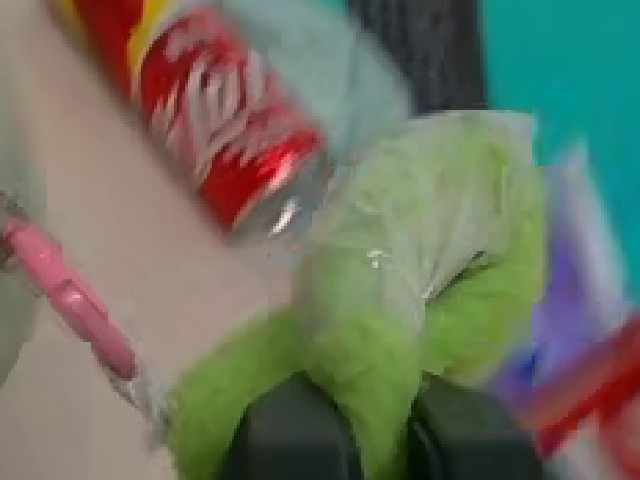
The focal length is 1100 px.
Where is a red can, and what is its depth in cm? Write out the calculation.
Position in the image: (202, 89)
Edges: (137, 108), (235, 31)
Size in the image = √((235 - 137)² + (108 - 31)²) = 125 px
Real size ≈ 4.8 cm
Depth = focal length × real size / size in the image = 1100 × 4.8 / 125 = 42.2 cm
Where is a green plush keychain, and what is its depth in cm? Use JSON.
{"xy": [417, 282], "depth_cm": 9.6}
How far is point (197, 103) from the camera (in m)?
0.415
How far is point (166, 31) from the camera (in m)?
0.420
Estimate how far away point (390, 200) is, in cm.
10.1
